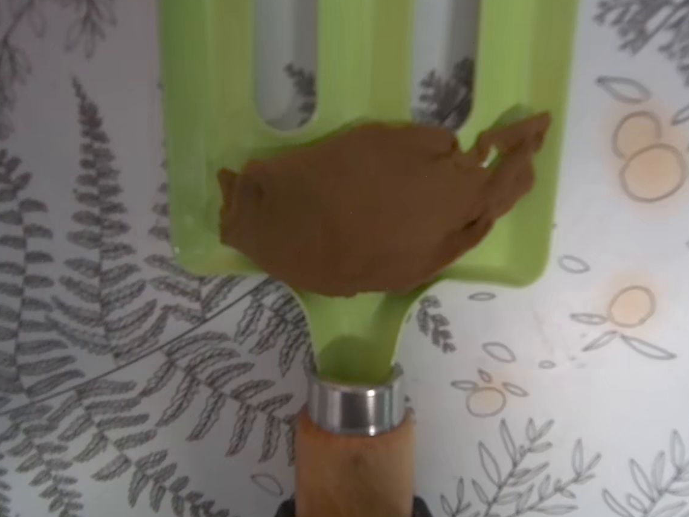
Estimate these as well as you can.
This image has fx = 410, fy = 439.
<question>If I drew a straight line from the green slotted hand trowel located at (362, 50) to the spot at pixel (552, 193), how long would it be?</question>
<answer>approx. 43 mm</answer>
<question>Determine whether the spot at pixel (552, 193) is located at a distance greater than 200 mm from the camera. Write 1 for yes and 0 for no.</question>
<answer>0</answer>
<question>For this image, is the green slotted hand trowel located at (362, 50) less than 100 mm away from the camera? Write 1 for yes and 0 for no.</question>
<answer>1</answer>
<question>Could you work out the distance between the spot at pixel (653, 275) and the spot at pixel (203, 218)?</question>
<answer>approx. 89 mm</answer>
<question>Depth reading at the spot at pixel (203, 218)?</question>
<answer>approx. 82 mm</answer>
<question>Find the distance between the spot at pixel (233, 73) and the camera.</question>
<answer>approx. 78 mm</answer>
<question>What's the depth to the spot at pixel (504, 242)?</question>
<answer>approx. 80 mm</answer>
